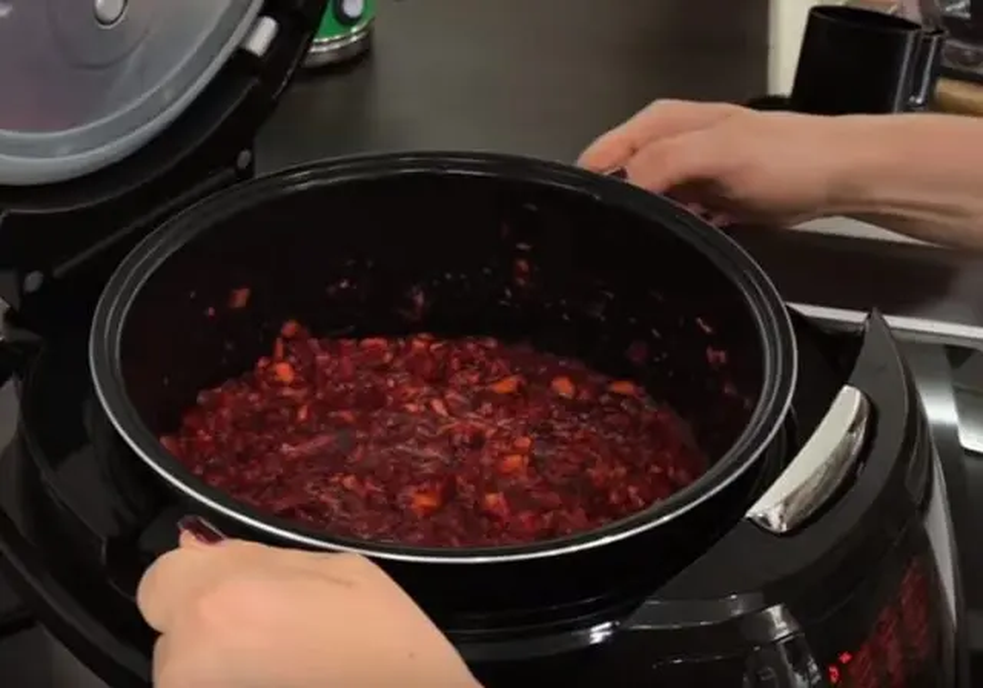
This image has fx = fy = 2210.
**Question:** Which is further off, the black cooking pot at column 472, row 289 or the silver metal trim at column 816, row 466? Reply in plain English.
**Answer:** Probably the black cooking pot.

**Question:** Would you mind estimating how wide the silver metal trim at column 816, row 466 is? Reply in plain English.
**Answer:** Roughly 17 mm.

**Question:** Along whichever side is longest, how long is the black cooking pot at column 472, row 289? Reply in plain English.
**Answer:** 248 mm, roughly.

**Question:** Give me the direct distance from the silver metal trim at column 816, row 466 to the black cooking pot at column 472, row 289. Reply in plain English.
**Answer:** Around 199 mm.

